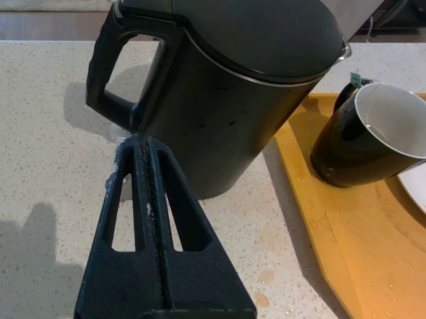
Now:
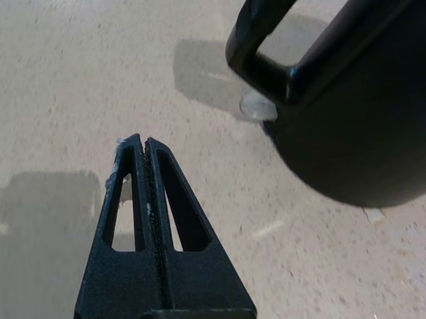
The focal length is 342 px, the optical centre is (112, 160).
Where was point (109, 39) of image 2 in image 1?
[15, 82]
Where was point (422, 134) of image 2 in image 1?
[197, 146]
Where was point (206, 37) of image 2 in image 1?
hidden
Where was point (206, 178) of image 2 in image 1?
[83, 184]
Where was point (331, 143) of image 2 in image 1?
hidden
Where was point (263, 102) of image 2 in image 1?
[123, 128]
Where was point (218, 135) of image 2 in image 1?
[94, 153]
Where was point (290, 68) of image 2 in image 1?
[133, 104]
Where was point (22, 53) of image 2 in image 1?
out of view
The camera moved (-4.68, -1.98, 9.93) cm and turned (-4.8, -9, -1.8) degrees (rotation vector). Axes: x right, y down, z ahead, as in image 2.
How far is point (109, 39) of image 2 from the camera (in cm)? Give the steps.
Same point in image 1: (15, 82)
Lens distortion: small
Corrected for the turn = (15, 82) rotated by (4.8, 9, 1.8) degrees = (72, 52)
Shift in x = 72 − 109 = -37 px
Pixels from centre = 72 − 112 = -40 px
Depth = (focal length × move right − pixels from centre × move ahead) / shift = (342 × (-4.68) − (-40) × 9.93) / (-37) = (-1600.56 − (-397.2)) / (-37) = -1203.36 / (-37) = 32.5 cm
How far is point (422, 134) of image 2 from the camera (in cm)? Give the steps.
Same point in image 1: (197, 146)
Lens distortion: small
Corrected for the turn = (197, 146) rotated by (4.8, 9, 1.8) degrees = (259, 119)
Shift in x = 259 − 422 = -163 px
Pixels from centre = 259 − 112 = 147 px
Depth = (focal length × move right − pixels from centre × move ahead) / shift = (342 × (-4.68) − 147 × 9.93) / (-163) = (-1600.56 − 1459.71) / (-163) = -3060.27 / (-163) = 18.8 cm
